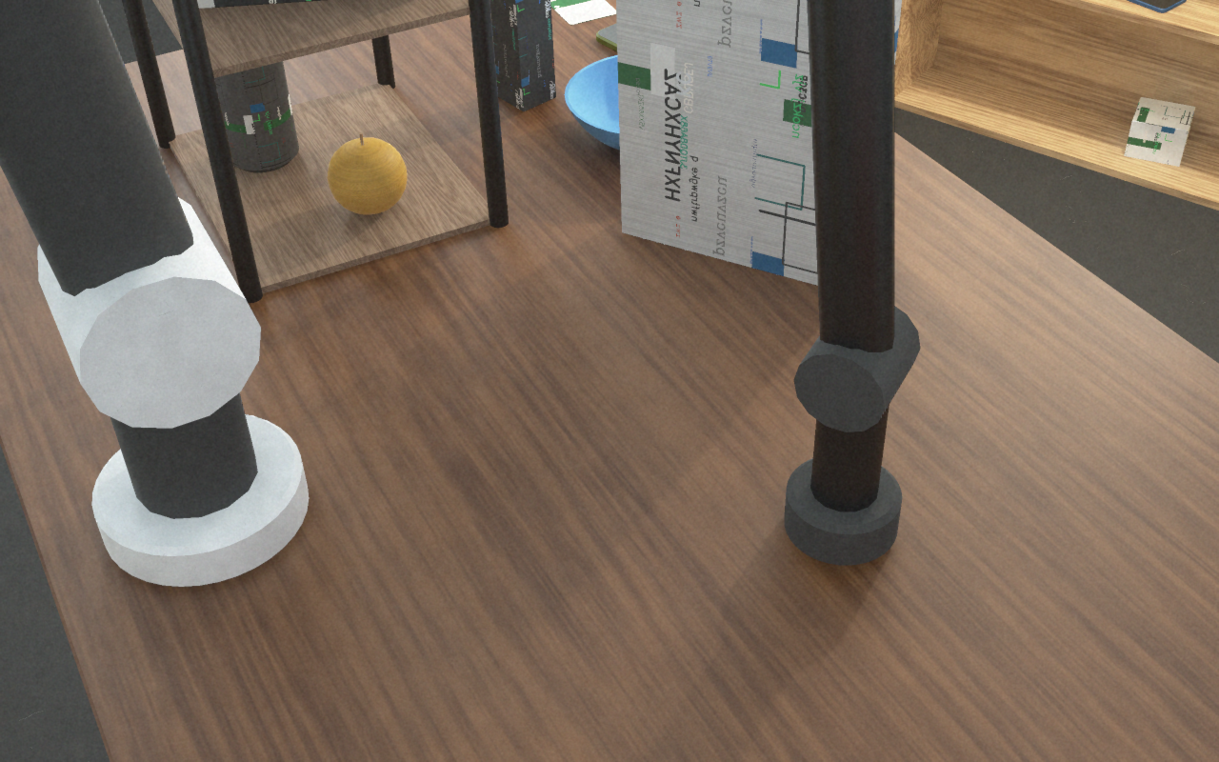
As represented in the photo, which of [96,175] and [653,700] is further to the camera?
[653,700]

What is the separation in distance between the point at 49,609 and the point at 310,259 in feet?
3.378

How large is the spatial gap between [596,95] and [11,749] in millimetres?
1108

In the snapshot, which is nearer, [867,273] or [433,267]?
[867,273]

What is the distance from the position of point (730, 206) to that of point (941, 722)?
1.482 feet

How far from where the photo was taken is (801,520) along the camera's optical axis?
891 millimetres

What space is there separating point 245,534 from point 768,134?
0.464 m

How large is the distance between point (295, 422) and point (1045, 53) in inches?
87.27

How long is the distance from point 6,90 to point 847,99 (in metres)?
0.404

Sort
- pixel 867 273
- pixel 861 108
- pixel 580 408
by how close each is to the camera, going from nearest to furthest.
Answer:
pixel 861 108 → pixel 867 273 → pixel 580 408

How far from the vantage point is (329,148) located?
4.214 ft

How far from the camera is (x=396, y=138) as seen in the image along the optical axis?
1294 mm

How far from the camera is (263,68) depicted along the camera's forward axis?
1194 millimetres

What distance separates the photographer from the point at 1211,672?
0.831 m

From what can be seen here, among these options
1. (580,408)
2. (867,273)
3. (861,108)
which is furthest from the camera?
(580,408)

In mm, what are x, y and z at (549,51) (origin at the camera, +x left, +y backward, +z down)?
(54, -1320, -296)

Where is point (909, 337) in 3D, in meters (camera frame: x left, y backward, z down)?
(-0.171, -0.834, -0.025)

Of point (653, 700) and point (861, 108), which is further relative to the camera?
point (653, 700)

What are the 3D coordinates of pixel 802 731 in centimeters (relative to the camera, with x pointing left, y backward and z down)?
(-10.6, -80.8, 19.3)

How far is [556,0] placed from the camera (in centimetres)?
150.6

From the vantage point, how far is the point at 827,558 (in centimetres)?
89.5

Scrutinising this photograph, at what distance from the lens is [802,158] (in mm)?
1058

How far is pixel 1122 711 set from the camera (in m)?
0.812
